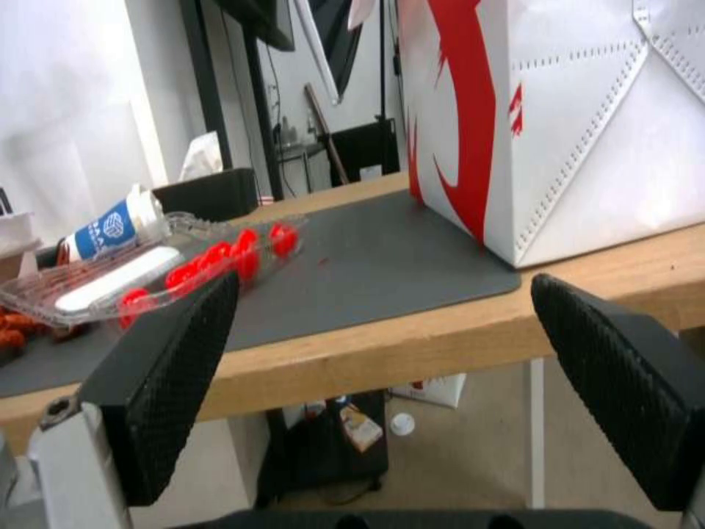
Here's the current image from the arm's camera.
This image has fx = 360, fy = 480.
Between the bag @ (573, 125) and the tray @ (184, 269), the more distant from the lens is the tray.
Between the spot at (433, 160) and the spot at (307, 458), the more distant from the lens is the spot at (307, 458).
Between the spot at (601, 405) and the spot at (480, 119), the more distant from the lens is the spot at (480, 119).
